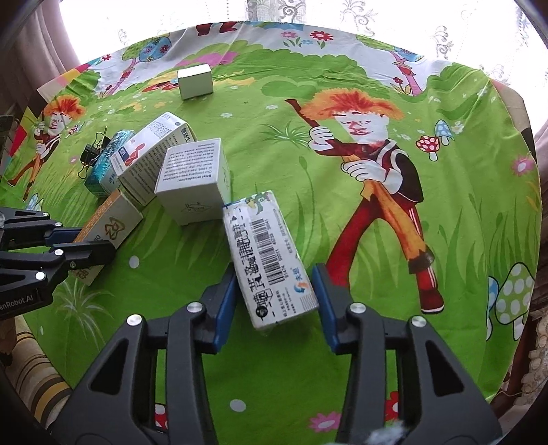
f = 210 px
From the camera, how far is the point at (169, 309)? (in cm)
11.3 cm

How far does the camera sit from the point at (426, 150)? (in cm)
18.5 cm

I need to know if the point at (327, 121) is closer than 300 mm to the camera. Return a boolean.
true

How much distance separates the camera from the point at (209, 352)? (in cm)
6.4 cm

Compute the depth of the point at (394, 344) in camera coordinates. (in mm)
62 mm

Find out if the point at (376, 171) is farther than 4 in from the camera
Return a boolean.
true

